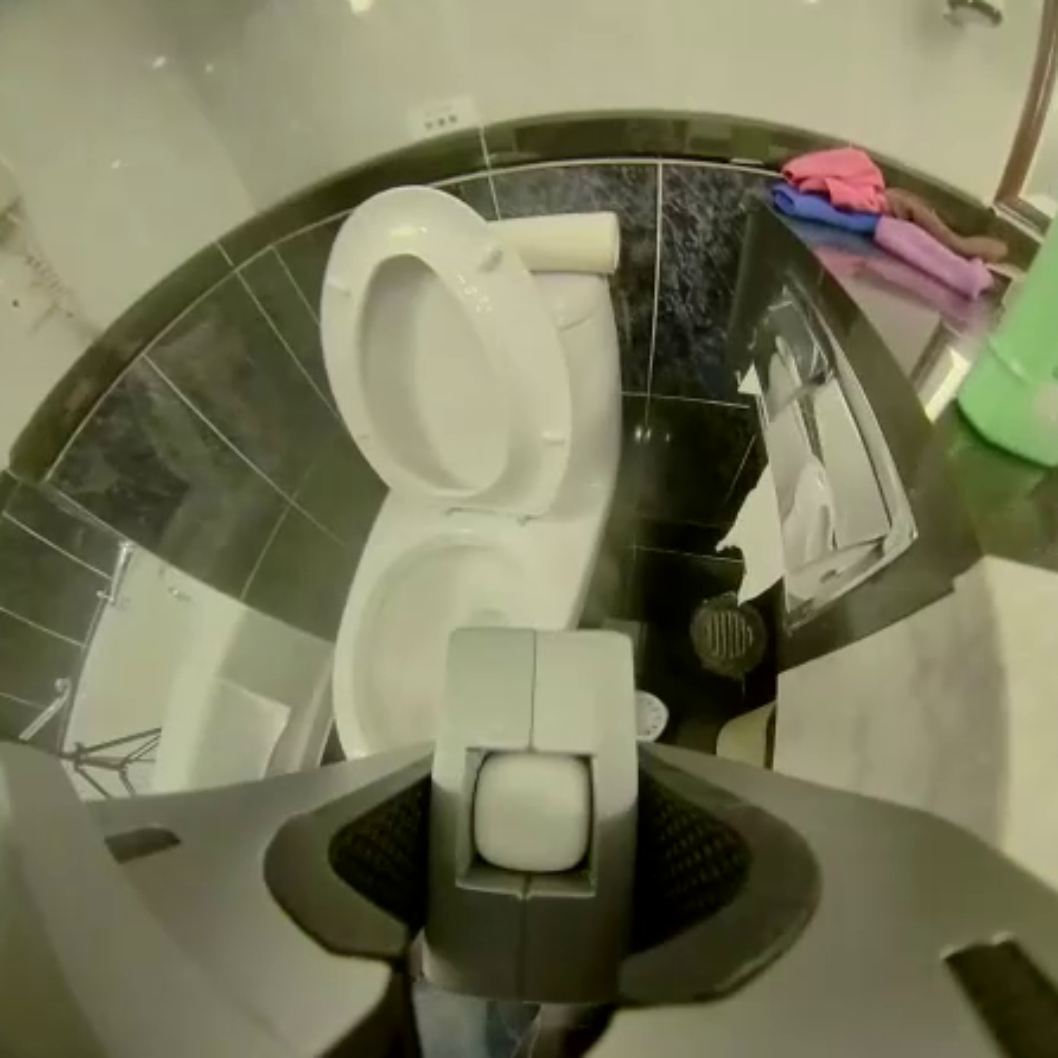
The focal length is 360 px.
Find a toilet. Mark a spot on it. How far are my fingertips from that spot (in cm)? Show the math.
Where the fingertips would meet: pixel (522, 720), depth ≈ 10.7 cm
Toilet: pixel (475, 371), depth ≈ 42.7 cm
Forward = object depth - fingertip depth = 42.7 - 10.7 = 32.0 cm
Right of the fingertips ≈ -8.2 cm
Down from the fingertips ≈ -28.5 cm
Total distance = √(forward² + right² + down²) = √(32.0² + (-8.2)² + (-28.5)²) = 43.6 cm
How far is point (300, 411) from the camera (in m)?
0.638
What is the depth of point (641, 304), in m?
0.500
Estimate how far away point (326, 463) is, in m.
0.740
